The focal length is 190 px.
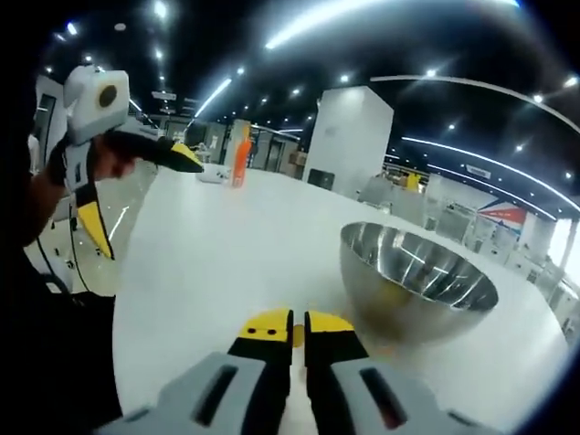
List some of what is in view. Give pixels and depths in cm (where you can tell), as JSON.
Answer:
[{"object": "yellow candy", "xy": [298, 335]}, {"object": "orange bottle", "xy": [239, 151], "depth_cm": 72.0}, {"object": "bowl", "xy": [417, 276], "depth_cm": 19.8}]

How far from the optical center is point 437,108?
239.6 centimetres

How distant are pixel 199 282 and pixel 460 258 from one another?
334 mm

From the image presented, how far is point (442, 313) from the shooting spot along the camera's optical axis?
0.279 feet

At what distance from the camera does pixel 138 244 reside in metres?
0.21

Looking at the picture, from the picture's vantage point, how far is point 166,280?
0.17 meters

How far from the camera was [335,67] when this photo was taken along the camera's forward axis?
2.50 metres

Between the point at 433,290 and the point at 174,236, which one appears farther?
the point at 174,236

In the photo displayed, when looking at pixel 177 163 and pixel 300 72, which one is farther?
pixel 300 72

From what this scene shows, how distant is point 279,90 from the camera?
12.672ft

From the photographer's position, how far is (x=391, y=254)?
0.22 meters

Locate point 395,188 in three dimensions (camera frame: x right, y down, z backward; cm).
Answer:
(128.4, -35.2, -207.9)

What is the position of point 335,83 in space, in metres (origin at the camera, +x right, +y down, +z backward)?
(0.854, -2.593, -3.003)

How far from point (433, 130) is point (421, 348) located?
4.98 meters

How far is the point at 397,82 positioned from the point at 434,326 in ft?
12.04

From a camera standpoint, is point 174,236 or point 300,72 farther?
point 300,72

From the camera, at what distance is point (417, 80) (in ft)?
6.54

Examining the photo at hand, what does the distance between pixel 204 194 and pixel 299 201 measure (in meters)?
0.38
